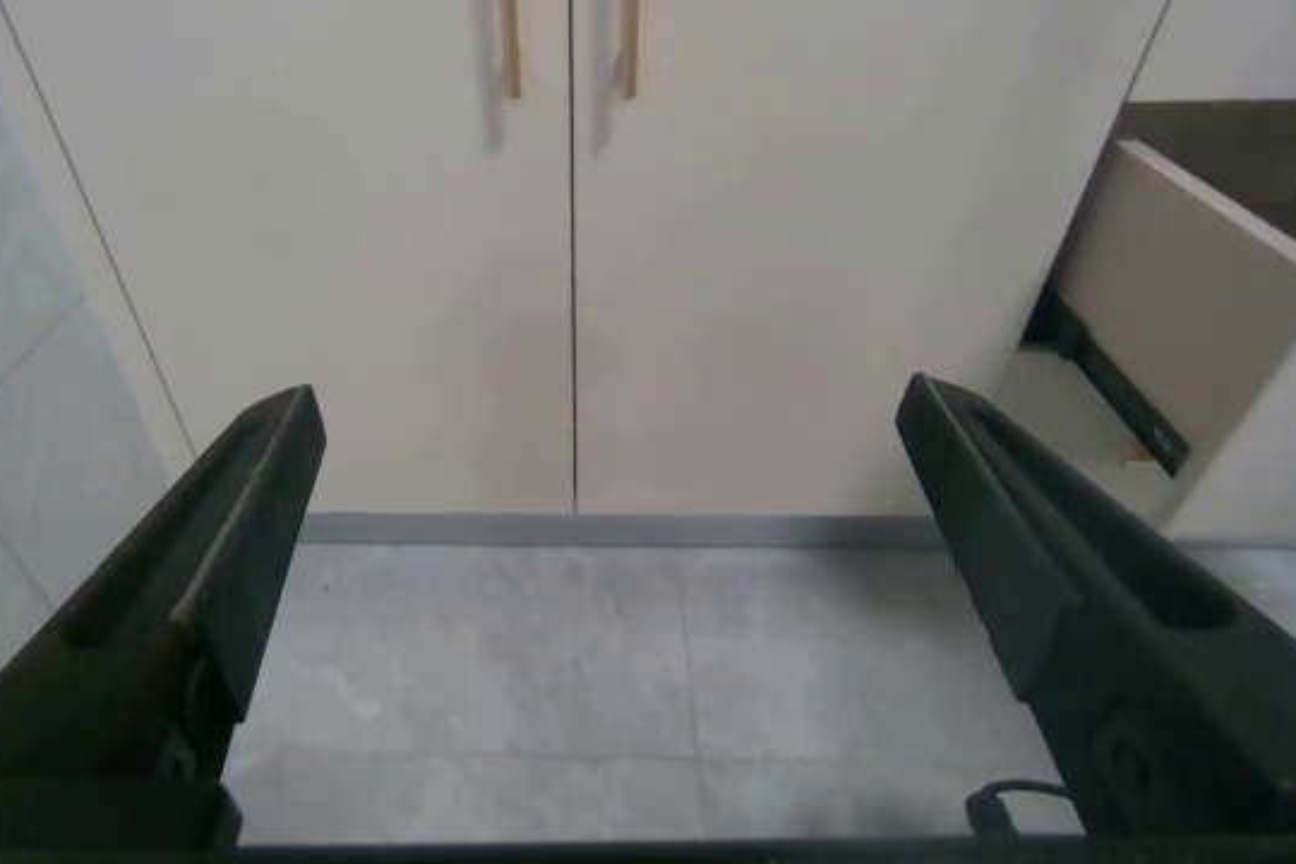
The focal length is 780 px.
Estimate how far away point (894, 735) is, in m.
0.801
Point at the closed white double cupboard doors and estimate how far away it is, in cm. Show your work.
Position in the image: (560, 241)
Edges: (114, 258), (1050, 258)
Span in the image = 1050 − 114 = 936 px
Actual span ≈ 81.2 cm
Depth = focal length × actual span / span in the image = 780 × 81.2 / 936 = 67.7 cm
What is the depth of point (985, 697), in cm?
83.2
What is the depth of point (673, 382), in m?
0.761
